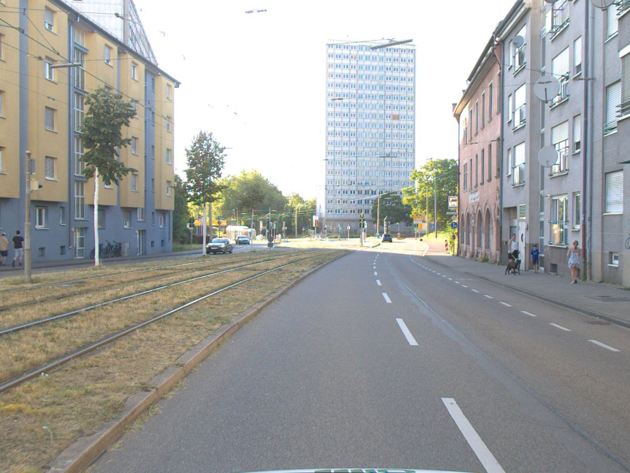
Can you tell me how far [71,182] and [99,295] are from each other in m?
30.0

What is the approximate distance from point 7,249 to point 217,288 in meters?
21.8

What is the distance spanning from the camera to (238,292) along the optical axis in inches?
611

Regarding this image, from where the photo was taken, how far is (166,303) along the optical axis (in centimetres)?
1248

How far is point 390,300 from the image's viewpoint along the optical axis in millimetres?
15483

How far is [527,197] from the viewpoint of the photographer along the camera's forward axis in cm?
2990

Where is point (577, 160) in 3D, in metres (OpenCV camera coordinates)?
(9.71, -2.67, 23.22)

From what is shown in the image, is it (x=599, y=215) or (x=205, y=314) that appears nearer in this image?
(x=205, y=314)

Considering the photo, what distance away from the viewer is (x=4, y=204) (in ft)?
113

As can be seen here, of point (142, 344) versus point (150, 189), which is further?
point (150, 189)

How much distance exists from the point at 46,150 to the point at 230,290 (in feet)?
86.3

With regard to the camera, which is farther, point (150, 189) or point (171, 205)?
point (171, 205)

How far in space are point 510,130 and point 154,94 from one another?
33.8m

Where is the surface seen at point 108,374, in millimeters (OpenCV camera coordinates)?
(-2041, 1299, 6352)

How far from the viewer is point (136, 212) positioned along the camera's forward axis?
52256 millimetres

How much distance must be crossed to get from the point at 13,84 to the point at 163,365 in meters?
32.3

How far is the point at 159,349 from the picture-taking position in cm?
778

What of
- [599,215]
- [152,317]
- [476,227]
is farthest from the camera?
[476,227]

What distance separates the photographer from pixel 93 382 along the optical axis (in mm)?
5956

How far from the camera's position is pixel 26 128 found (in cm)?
3656

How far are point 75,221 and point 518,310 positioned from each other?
114 feet

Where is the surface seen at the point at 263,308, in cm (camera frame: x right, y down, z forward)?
(-107, 140, 1316)

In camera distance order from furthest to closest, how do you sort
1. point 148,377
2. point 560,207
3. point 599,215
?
1. point 560,207
2. point 599,215
3. point 148,377
